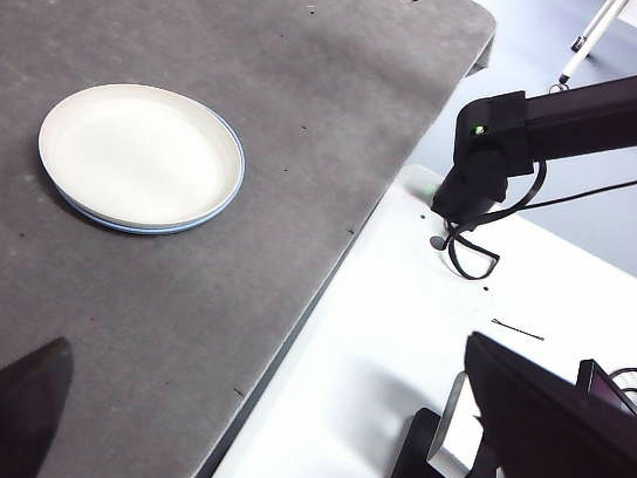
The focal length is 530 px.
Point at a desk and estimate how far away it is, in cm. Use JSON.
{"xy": [240, 35], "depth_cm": 75.6}
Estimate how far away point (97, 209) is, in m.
0.520
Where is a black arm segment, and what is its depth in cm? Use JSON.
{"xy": [543, 134], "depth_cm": 50.5}
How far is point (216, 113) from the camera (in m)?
0.654
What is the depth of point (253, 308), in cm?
50.2
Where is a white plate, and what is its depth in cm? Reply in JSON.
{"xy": [139, 151], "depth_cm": 57.5}
